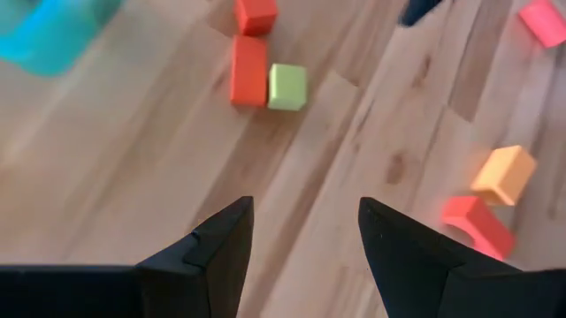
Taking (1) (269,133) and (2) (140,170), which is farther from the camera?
(1) (269,133)

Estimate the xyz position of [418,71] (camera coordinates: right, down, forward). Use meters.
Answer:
(0.149, -0.101, 0.318)

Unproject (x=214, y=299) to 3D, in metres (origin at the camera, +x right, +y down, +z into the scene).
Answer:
(-0.015, 0.030, 0.061)

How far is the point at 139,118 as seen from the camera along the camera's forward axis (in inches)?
9.14

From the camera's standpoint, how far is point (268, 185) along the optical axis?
24.7 centimetres

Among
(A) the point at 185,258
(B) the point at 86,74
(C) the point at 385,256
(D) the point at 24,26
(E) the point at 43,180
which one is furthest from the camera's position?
(B) the point at 86,74

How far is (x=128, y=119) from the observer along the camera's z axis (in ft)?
0.756

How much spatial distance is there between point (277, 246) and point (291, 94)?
0.128 metres

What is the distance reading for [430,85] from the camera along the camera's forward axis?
319 mm

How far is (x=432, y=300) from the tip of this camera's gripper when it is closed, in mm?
52

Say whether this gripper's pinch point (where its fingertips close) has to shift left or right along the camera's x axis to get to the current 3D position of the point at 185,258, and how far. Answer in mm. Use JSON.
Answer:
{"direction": "left", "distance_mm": 32}

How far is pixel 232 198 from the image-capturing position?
0.780 feet

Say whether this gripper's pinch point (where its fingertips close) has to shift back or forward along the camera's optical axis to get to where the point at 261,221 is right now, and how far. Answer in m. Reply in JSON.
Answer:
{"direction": "forward", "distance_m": 0.132}

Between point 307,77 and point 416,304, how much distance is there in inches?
9.45

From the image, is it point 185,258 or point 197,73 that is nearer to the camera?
point 185,258

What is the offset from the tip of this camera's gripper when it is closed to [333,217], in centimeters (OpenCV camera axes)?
(3.4, 3.2, 15.0)

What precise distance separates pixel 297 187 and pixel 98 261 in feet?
0.534

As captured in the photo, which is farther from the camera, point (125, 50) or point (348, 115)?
point (348, 115)

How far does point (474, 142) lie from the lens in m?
0.322

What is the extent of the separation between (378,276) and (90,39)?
0.888 ft

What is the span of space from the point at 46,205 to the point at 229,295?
20.4 centimetres

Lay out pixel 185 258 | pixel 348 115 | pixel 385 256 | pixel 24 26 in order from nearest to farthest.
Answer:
1. pixel 185 258
2. pixel 385 256
3. pixel 24 26
4. pixel 348 115

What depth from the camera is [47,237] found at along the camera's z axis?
200 millimetres

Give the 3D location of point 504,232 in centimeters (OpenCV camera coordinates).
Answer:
(21.3, 6.9, 27.5)

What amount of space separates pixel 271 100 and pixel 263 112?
1.9 cm

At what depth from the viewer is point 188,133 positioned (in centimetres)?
23.8

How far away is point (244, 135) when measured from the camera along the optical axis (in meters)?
0.250
